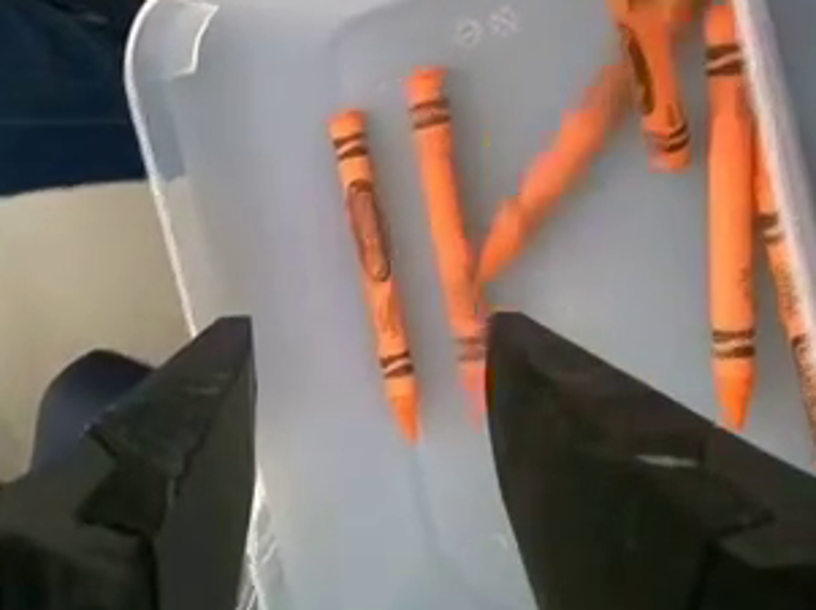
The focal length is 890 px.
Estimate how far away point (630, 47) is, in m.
0.164
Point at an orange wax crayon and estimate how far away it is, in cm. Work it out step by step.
Location: (345, 123)
Opposite edges: (344, 111), (410, 441)
Apparent size = sqrt((410 - 344)^2 + (441 - 111)^2) = 337 px
Actual size ≈ 9.2 cm
Distance = focal length * actual size / apparent size = 890 * 9.2 / 337 = 24.3 cm
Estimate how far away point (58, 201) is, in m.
1.537
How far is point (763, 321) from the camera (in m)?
0.191
